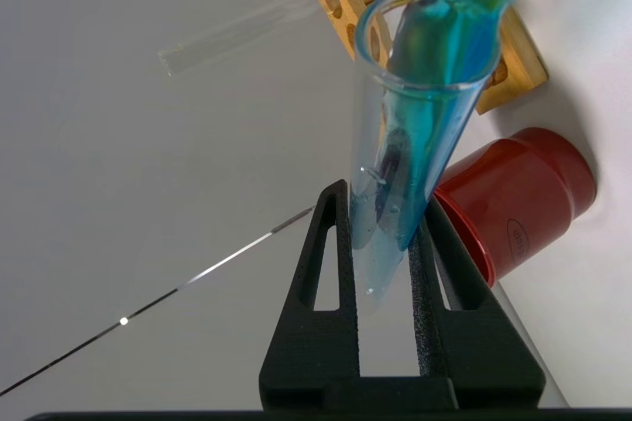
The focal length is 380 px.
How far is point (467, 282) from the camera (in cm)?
8.8
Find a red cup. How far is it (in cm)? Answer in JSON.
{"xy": [514, 192], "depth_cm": 22.2}
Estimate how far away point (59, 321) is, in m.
0.398
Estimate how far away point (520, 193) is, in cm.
22.2
